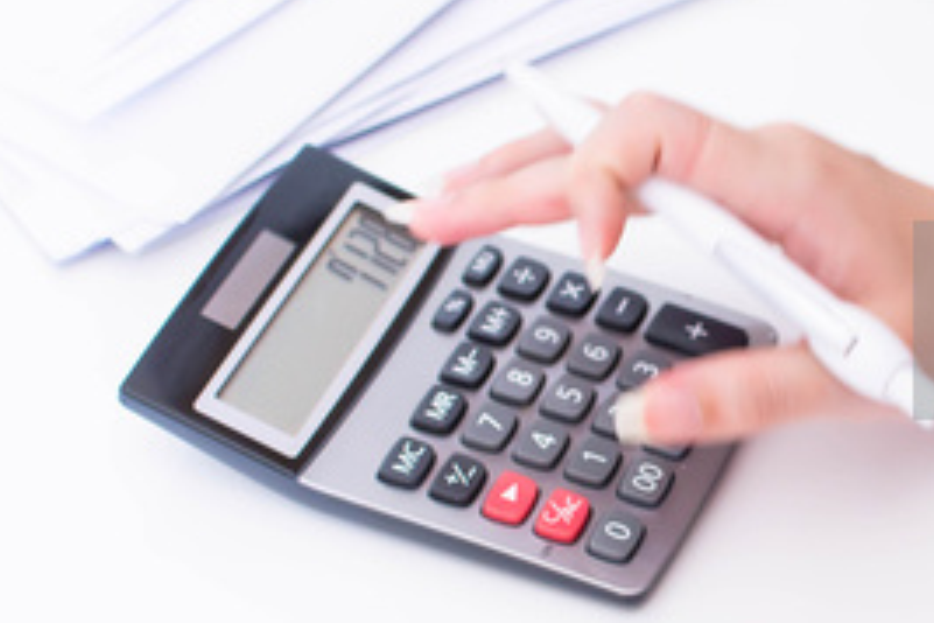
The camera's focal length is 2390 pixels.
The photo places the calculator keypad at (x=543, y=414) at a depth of 60.1 centimetres.
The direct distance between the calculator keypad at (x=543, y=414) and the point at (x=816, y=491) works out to 7.0 centimetres.
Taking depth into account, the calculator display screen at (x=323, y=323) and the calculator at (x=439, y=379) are 3.5 centimetres apart.
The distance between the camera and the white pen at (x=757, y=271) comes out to 57.5 centimetres.
